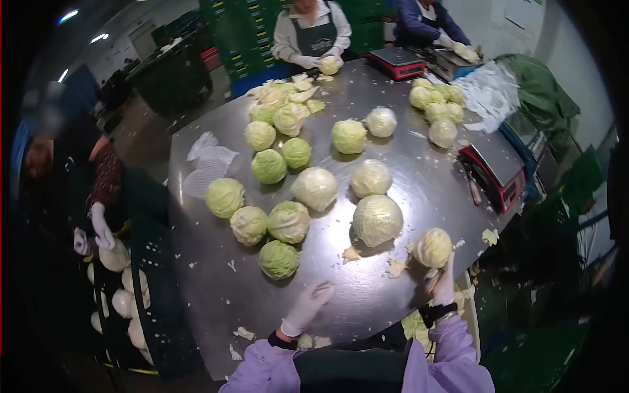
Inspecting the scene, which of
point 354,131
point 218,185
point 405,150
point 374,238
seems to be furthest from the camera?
point 405,150

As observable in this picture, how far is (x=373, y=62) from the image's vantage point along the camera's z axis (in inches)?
39.99

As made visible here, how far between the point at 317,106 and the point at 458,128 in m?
0.724

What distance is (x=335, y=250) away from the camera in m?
0.586

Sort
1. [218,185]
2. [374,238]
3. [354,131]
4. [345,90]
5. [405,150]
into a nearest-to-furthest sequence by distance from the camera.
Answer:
1. [374,238]
2. [218,185]
3. [354,131]
4. [405,150]
5. [345,90]

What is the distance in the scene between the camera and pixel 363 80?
992mm

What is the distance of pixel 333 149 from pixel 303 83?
0.495 meters

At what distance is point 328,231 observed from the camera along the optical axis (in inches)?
24.67

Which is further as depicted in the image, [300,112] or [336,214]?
[300,112]

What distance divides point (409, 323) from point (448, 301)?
500 millimetres

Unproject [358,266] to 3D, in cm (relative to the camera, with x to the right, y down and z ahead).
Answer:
(12.3, 21.5, 56.1)

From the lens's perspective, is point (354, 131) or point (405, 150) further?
point (405, 150)

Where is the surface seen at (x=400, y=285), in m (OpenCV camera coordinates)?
(0.247, 0.272, 0.517)

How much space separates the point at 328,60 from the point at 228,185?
84.2cm

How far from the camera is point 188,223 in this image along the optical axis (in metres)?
0.687

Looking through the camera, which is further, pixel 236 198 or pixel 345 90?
pixel 345 90

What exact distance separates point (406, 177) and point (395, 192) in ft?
0.268

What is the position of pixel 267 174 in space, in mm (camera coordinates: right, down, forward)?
(-163, -65, 648)

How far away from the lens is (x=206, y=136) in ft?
2.845

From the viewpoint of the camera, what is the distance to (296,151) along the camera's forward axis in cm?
66.8

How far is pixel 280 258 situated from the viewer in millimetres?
504

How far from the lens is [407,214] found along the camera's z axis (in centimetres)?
63.0

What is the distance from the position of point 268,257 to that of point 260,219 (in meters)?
0.116
